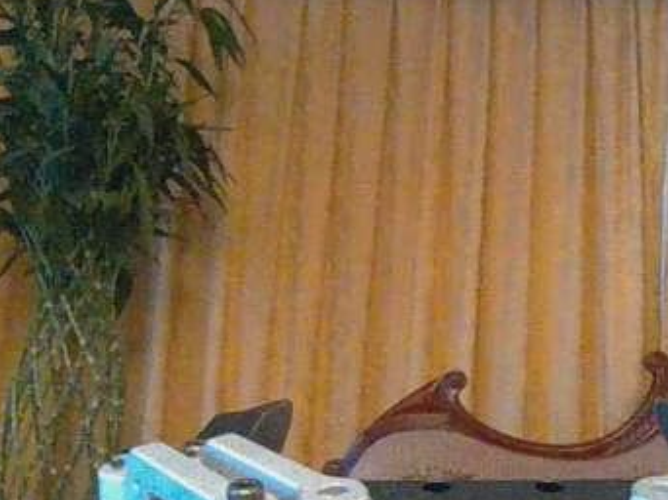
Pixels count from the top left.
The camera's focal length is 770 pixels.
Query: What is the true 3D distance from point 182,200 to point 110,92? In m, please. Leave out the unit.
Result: 0.77
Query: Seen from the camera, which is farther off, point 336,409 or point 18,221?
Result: point 336,409
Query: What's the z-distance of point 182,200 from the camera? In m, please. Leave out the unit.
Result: 2.81
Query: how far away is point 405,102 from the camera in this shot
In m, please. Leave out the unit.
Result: 2.73
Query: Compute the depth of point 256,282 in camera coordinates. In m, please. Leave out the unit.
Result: 2.75
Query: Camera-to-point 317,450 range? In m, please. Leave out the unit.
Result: 2.65
